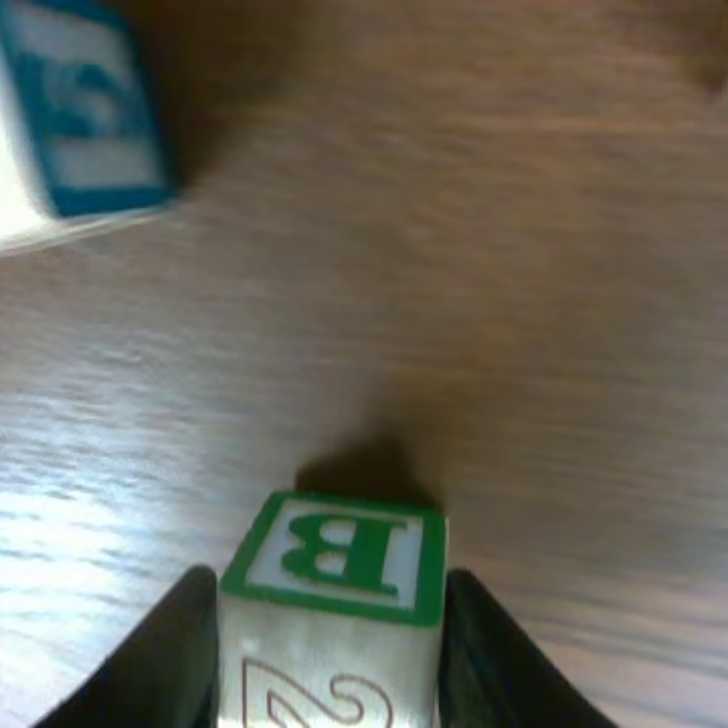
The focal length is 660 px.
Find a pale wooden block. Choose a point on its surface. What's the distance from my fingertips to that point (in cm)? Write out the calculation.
Where the fingertips would meet: at (326, 603), depth ≈ 9.5 cm
Pale wooden block: at (336, 575), depth ≈ 8.6 cm
Forward = object depth - fingertip depth = 8.6 - 9.5 = -0.9 cm
Right of the fingertips ≈ 0.1 cm
Down from the fingertips ≈ -0.7 cm
Distance = √(forward² + right² + down²) = √((-0.9)² + 0.1² + (-0.7)²) = 1.1 cm
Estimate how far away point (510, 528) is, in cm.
10.4
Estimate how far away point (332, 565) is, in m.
0.09
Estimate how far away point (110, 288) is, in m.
0.11
